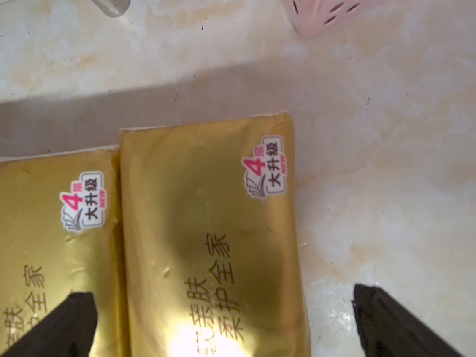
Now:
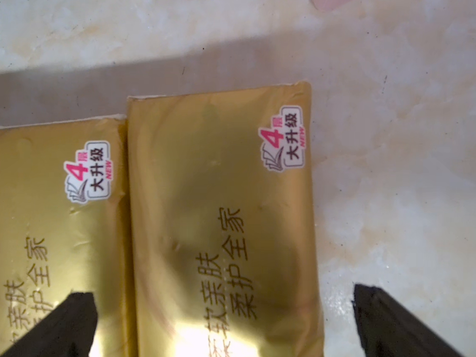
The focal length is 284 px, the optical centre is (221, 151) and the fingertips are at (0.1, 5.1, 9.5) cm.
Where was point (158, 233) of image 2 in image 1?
[149, 259]
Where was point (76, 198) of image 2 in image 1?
[72, 227]
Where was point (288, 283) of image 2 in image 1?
[273, 305]
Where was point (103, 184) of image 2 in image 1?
[97, 212]
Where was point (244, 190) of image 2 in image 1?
[230, 216]
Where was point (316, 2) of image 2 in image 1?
[299, 30]
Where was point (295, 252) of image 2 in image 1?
[279, 275]
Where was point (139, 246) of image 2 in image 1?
[132, 272]
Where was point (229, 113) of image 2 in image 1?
[214, 144]
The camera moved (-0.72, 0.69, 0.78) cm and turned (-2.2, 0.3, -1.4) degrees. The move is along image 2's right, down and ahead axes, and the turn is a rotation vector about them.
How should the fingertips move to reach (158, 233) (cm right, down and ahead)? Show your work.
Same point in image 1: (149, 259)
Lens distortion: small
With the camera's turn undone = (149, 259) rotated by (2.2, -0.3, 1.4) degrees = (146, 245)
Shift in x = 146 − 158 = -12 px
Pixels from centre = 146 − 221 = -75 px
Depth = (focal length × move right − pixels from centre × move ahead) ÷ shift = (284 × (-0.72) − (-75) × 0.78) ÷ (-12) = (-204.48 − (-58.5)) ÷ (-12) = -145.98 ÷ (-12) = 12.2 cm
Right of the camera ≈ -2.7 cm
Down from the camera ≈ 3.3 cm
Offset = (right, down, depth) − fingertips = (-2.7, 3.3, 12.2) − (0.1, 5.1, 9.5) = (-2.8, -1.8, 2.7) cm
Is that point where the fingertips would close? no
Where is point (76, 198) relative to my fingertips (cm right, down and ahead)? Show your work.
Same point in image 1: (72, 227)
Lens distortion: small, but non-square pixels can throw off triangulation
Depth ≈ 12.7 cm
Right of the camera = (x − centre x) × depth ÷ focal length = (76 − 221) × 12.7 ÷ 284 = -6.5 cm
Down from the camera = (y − centre y) × depth ÷ focal length = (198 − 151) × 12.7 ÷ 284 = 2.1 cm
Offset = (right, down, depth) − fingertips = (-6.5, 2.1, 12.7) − (0.1, 5.1, 9.5) = (-6.6, -3.0, 3.2) cm
Is that point where the fingertips would close? no
